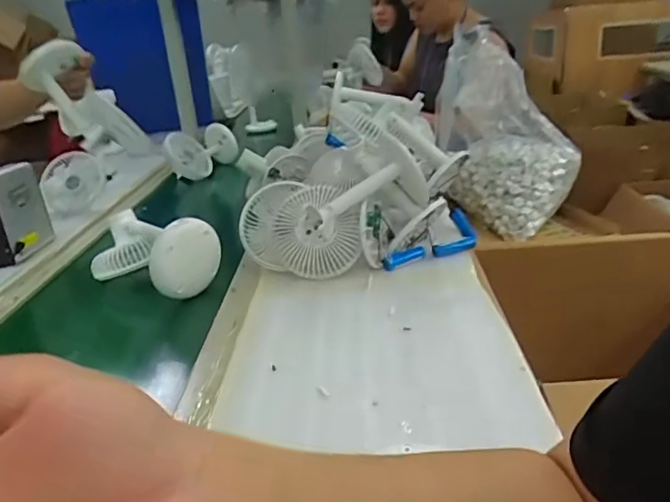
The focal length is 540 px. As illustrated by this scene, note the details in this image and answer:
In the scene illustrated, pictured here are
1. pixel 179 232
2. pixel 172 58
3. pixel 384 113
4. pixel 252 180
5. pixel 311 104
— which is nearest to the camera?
pixel 179 232

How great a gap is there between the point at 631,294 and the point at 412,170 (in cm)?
45.4

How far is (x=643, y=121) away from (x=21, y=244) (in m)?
2.177

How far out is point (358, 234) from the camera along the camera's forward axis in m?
0.727

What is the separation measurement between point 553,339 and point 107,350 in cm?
71.5

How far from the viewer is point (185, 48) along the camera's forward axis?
181.4 centimetres

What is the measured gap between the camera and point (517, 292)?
0.849 meters

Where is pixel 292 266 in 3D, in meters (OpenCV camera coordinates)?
(-0.060, 0.022, 0.769)

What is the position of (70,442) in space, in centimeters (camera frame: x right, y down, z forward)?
(-8.4, 6.1, 17.2)

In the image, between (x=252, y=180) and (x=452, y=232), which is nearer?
(x=452, y=232)

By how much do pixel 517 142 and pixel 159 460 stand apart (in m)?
0.977

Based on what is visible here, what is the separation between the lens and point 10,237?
87.5 centimetres

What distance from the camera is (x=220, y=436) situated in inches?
8.54

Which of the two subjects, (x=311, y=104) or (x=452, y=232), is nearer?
(x=452, y=232)

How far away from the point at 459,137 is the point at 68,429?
3.187 ft

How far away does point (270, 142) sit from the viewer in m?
1.992

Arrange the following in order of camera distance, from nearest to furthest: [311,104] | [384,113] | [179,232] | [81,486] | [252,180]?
[81,486] < [179,232] < [384,113] < [252,180] < [311,104]

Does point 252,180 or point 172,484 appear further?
point 252,180

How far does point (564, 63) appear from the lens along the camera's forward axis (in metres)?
2.100

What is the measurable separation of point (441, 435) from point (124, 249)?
0.524 meters

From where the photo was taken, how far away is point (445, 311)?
648 mm

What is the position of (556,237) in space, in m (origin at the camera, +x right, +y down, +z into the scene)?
(0.435, -0.026, 1.065)

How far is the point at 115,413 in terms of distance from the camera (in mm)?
180
